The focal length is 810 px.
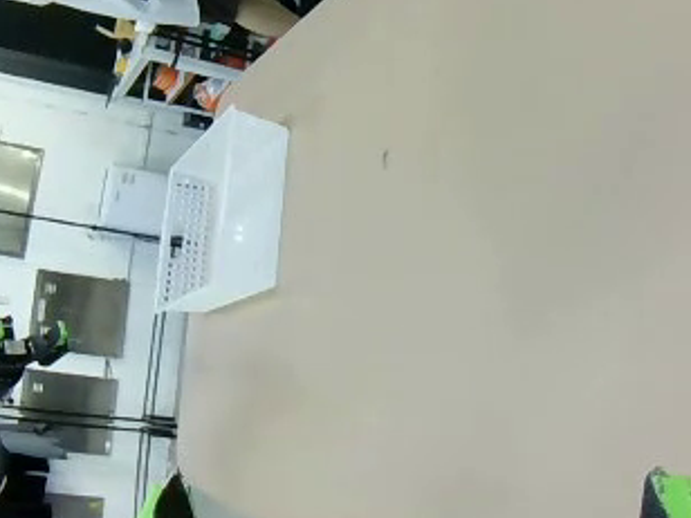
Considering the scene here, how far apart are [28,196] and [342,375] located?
149.28 inches

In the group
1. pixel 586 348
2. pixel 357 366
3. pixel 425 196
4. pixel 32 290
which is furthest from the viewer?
pixel 32 290

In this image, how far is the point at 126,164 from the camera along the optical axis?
436.2 centimetres

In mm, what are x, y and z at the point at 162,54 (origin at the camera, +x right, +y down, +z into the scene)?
(-745, -815, 3161)

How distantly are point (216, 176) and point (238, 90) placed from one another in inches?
5.03

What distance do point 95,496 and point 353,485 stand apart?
12.235ft

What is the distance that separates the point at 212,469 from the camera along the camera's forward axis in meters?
1.009

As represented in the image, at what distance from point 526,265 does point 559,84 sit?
119 mm

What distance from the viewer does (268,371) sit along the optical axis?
878 millimetres

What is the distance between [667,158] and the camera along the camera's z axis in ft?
1.331

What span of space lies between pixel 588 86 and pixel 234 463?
2.113 feet

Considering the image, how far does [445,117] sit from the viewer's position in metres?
0.621

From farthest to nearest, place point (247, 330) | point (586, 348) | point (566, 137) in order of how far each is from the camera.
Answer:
point (247, 330) > point (566, 137) > point (586, 348)

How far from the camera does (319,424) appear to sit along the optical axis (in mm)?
742

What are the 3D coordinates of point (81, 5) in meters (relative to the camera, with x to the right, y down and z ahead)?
(-0.811, -0.761, 2.311)

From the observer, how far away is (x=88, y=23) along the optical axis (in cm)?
438.6

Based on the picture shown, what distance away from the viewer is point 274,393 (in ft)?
2.795

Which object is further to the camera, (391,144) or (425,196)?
(391,144)

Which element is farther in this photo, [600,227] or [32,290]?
[32,290]

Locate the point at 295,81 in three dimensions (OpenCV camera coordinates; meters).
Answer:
(-0.061, -0.207, 0.940)

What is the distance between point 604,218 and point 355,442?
12.61 inches

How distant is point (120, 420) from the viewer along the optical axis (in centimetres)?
408.2

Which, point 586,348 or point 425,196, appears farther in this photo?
point 425,196
